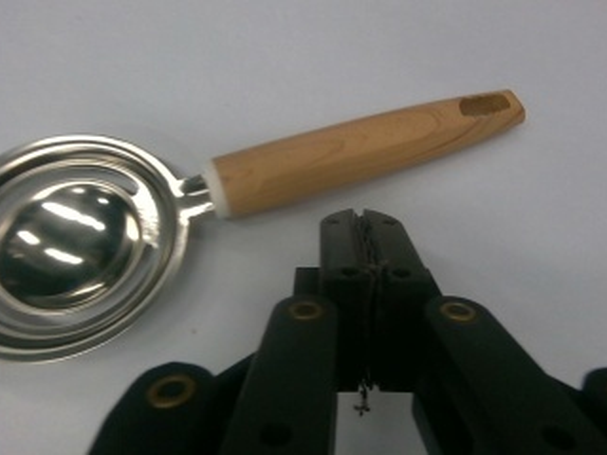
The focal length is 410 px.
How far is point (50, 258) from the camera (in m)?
0.121
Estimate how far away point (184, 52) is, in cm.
17.2
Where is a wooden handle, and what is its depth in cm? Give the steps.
Location: (275, 173)
Edges: (358, 120), (373, 177)
Span in pixels = sqrt((373 - 358)**2 + (177 - 120)**2) = 59 px
Real span ~ 2.0 cm
Distance = focal length * real span / span in pixels = 410 * 2.0 / 59 = 13.9 cm
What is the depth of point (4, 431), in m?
0.114
